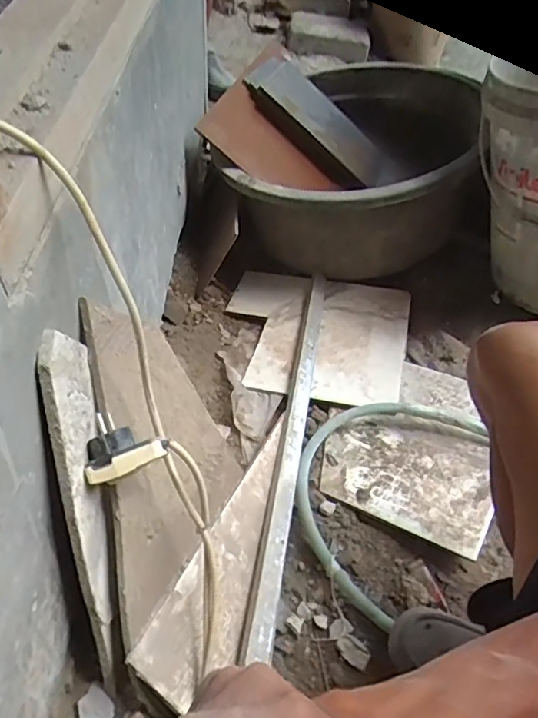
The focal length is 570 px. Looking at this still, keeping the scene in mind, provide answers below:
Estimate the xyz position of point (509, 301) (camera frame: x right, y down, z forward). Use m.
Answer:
(0.403, -0.096, 0.946)

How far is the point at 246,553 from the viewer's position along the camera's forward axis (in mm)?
644

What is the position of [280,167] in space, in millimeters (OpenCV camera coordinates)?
(21, -365, 1077)

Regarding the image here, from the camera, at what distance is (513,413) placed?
46.7 centimetres

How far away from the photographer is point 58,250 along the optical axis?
42.6 cm

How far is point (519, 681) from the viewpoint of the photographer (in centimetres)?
31.0

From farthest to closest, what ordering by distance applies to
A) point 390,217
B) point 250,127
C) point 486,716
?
point 250,127
point 390,217
point 486,716

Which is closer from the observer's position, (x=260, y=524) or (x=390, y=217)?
(x=260, y=524)

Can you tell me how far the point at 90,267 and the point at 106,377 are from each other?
96 millimetres

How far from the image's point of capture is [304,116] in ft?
3.329

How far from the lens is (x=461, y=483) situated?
733mm

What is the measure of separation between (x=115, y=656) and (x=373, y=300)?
691 millimetres

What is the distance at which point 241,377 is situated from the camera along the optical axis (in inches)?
34.20

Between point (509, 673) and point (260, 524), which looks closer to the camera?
point (509, 673)

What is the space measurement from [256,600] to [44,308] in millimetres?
387

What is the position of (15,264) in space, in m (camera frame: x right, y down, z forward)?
(-0.162, -0.060, 0.361)

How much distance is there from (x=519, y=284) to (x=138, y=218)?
1.967 feet

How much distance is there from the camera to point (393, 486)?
0.738 m

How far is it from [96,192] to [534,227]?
0.620 metres

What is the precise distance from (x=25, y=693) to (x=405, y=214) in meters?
0.757

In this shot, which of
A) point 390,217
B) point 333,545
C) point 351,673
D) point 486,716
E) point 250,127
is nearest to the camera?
point 486,716

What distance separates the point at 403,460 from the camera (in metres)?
0.769

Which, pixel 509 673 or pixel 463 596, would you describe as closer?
pixel 509 673
